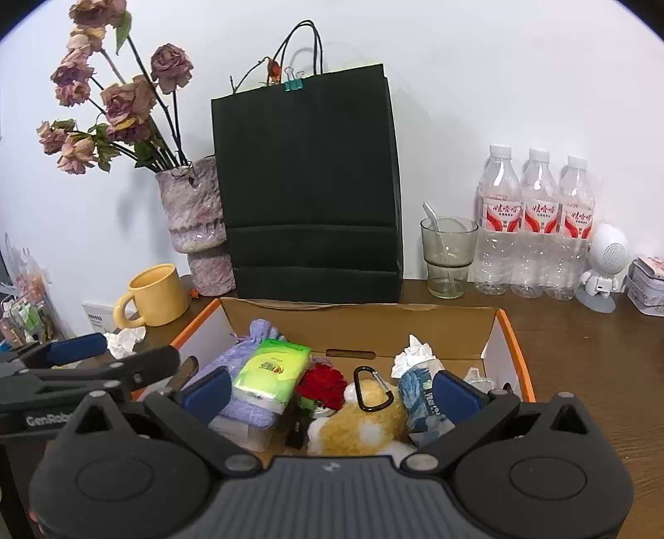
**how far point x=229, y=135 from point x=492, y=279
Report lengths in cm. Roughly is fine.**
44 cm

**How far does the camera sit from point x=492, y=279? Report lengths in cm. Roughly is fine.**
43 cm

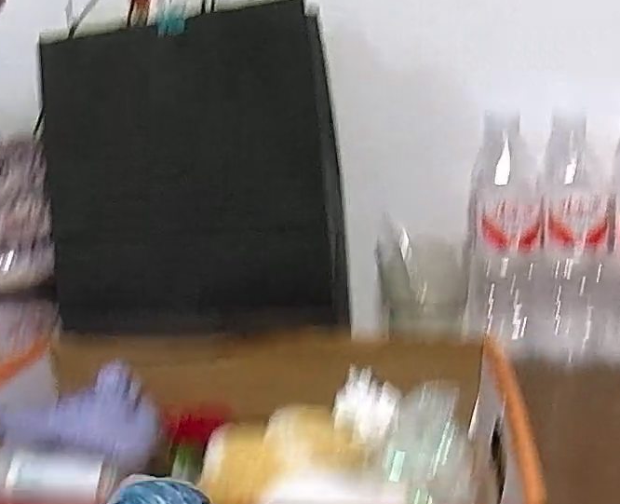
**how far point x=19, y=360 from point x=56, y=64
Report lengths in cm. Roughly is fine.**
28 cm

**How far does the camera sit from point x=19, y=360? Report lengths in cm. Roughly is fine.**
45 cm

